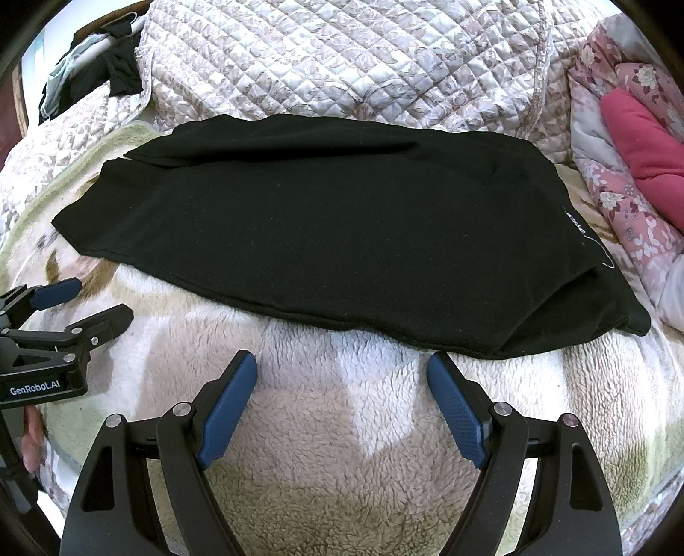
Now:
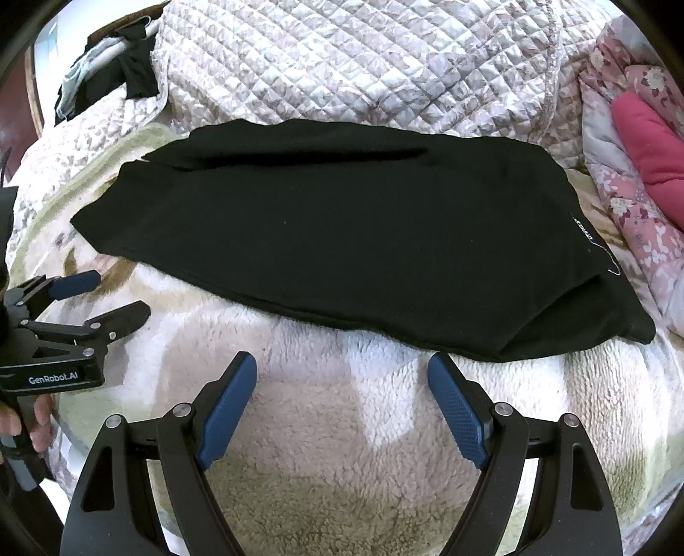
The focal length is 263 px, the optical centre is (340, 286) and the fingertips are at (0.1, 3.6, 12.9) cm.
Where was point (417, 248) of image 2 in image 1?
[411, 244]
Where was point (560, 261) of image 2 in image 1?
[555, 255]
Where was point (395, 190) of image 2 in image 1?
[384, 184]
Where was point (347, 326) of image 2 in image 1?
[342, 328]
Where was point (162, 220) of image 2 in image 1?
[145, 220]
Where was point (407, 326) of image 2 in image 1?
[406, 325]
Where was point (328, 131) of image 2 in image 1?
[315, 126]
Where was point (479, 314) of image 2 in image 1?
[477, 310]
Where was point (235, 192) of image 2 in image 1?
[220, 188]
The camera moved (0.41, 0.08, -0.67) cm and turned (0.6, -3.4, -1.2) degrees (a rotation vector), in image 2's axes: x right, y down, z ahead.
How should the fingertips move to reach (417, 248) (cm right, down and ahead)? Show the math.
Match in image 1: (411, 244)
Lens distortion: too large to triangulate
Estimated depth ≈ 15.6 cm
Right of the camera ≈ 4.8 cm
Down from the camera ≈ -2.4 cm
Offset = (right, down, depth) - fingertips = (4.8, -2.4, 15.6) - (0.1, 3.6, 12.9) = (4.7, -6.0, 2.7) cm
If I closed now, would that point be between the fingertips? no
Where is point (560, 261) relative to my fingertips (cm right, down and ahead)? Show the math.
Match in image 1: (555, 255)
Lens distortion: noticeable, but triangulation still works here
Without the rotation = (555, 255) rotated by (-0.6, 3.4, 1.2) degrees = (583, 261)
Disparity in x = 583 - 560 = 23 px
Pixels from centre = 583 - 340 = 243 px
Depth = (focal length * move right - pixels from centre * move ahead) / disparity = (263 * 0.41 - 243 * (-0.67)) / 23 = (107.83 - (-162.81)) / 23 = 270.64 / 23 = 11.8 cm
Right of the camera ≈ 13.4 cm
Down from the camera ≈ -1.5 cm
Offset = (right, down, depth) - fingertips = (13.4, -1.5, 11.8) - (0.1, 3.6, 12.9) = (13.3, -5.1, -1.1) cm
If I closed now, would that point be between the fingertips? no
